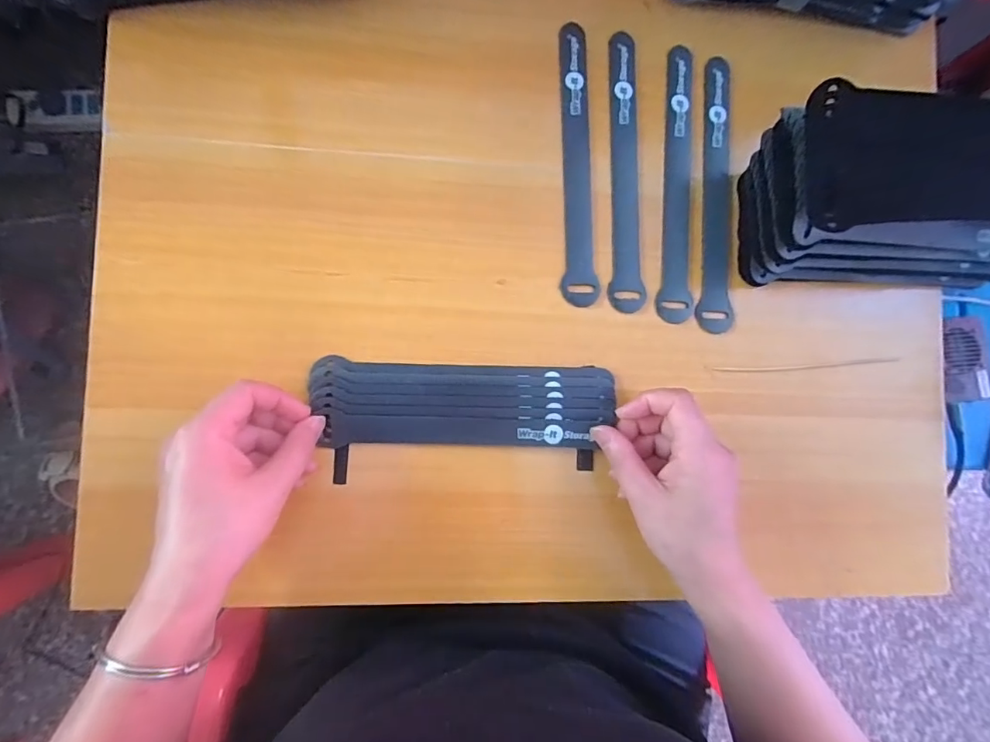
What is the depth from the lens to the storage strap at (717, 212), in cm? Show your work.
Opposite edges: (715, 57), (713, 334)
True span across the line of sight: about 20.2 cm
Apparent span = sqrt((715 - 713)^2 + (334 - 57)^2) = 277 px
Focal length: about 480 px
Depth = focal length * true span / apparent span = 480 * 20.2 / 277 = 35.0 cm
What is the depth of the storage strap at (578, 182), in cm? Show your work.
Opposite edges: (577, 23), (580, 307)
True span across the line of sight: about 20.6 cm
Apparent span = sqrt((580 - 577)^2 + (307 - 23)^2) = 284 px
Depth = focal length * true span / apparent span = 480 * 20.6 / 284 = 34.8 cm
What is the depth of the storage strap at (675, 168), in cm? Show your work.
Opposite edges: (675, 46), (675, 324)
True span across the line of sight: about 20.2 cm
Apparent span = 324 - 46 = 278 px
Depth = focal length * true span / apparent span = 480 * 20.2 / 278 = 34.9 cm
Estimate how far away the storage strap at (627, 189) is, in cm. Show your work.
Opposite edges: (627, 33), (625, 312)
True span across the line of sight: about 20.5 cm
Apparent span = sqrt((627 - 625)^2 + (312 - 33)^2) = 279 px
Depth = focal length * true span / apparent span = 480 * 20.5 / 279 = 35.3 cm
